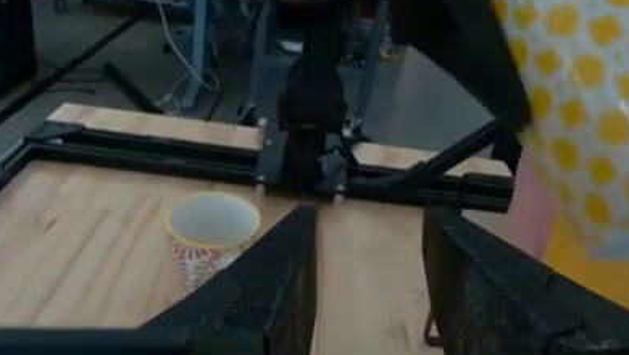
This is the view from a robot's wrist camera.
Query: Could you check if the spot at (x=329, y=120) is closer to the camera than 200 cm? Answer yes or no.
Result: yes
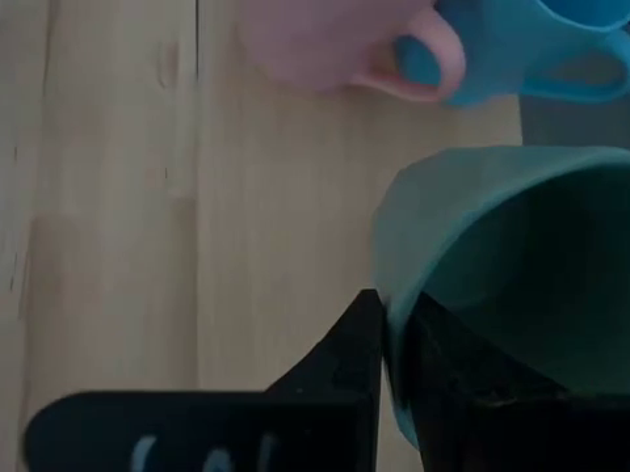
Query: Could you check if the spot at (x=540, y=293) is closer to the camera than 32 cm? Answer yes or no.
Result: yes
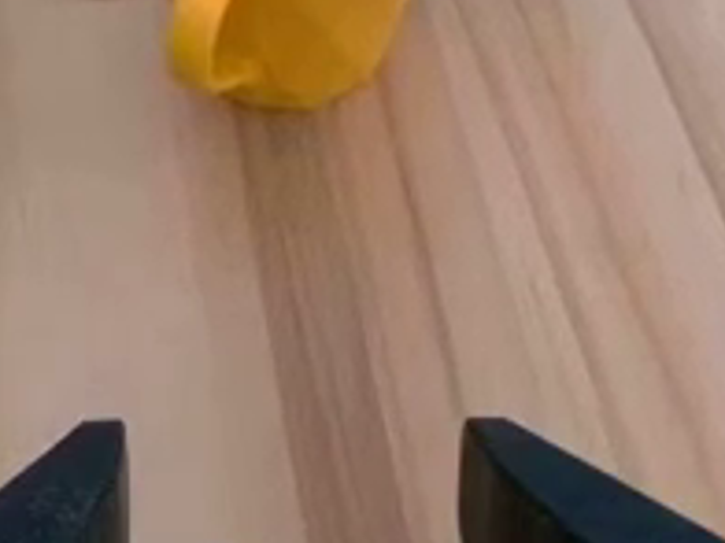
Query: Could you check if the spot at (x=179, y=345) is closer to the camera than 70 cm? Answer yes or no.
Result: yes
